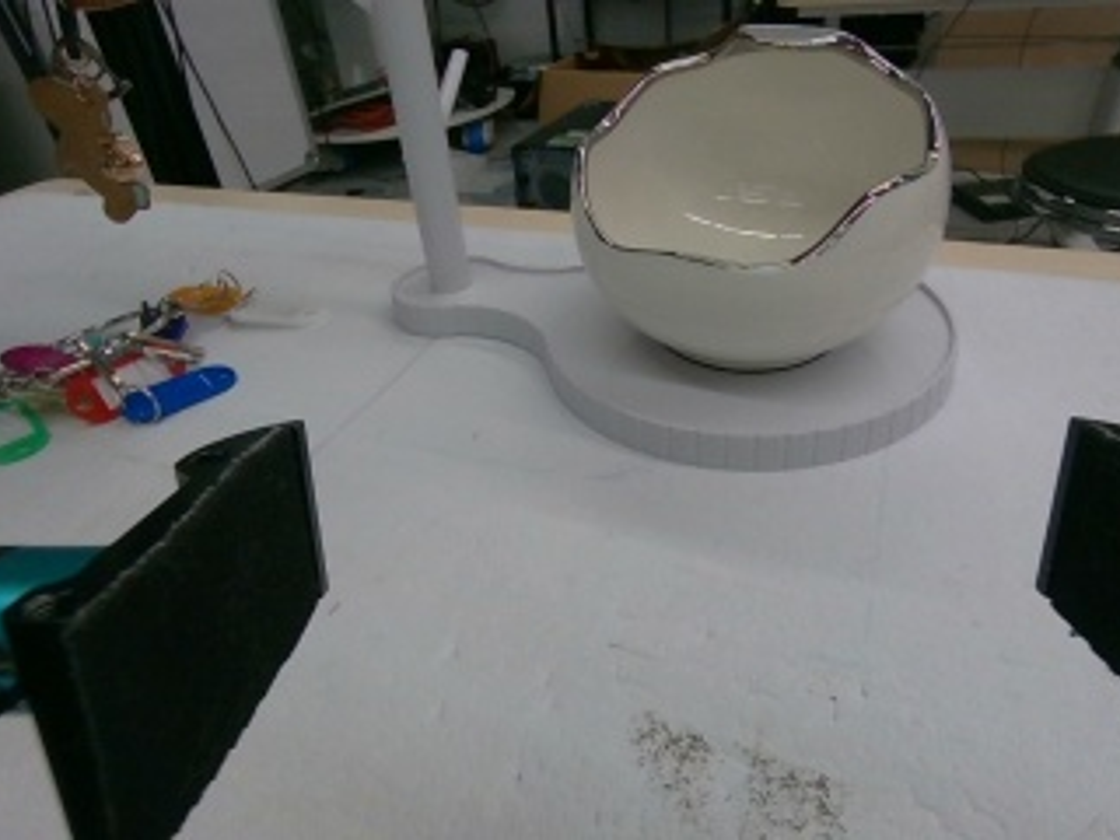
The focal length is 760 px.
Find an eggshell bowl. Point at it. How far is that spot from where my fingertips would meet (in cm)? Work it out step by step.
Where the fingertips would meet: pixel (657, 478), depth ≈ 11.2 cm
Eggshell bowl: pixel (768, 194), depth ≈ 30.8 cm
Ahead = object depth − fingertip depth = 30.8 − 11.2 = 19.6 cm
Right of the fingertips ≈ 6.1 cm
Down from the fingertips ≈ -10.1 cm
Straight-line distance = √(ahead² + right² + down²) = √(19.6² + 6.1² + (-10.1)²) = 22.9 cm
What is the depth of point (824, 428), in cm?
25.3
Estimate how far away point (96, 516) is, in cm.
26.6
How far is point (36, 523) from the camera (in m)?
0.265
